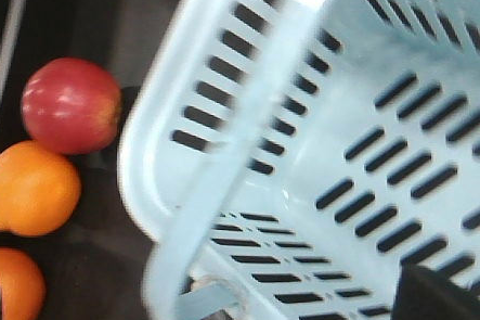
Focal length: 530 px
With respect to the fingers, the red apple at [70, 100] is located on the left.
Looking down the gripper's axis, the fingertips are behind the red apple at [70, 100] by 14.5 inches.
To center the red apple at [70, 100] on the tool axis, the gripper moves 4.2 inches to the left and 1.9 inches down.
